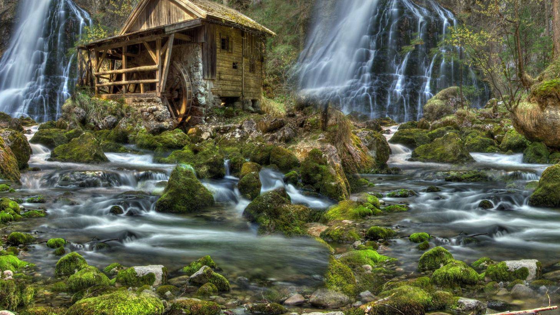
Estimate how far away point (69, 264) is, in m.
4.758
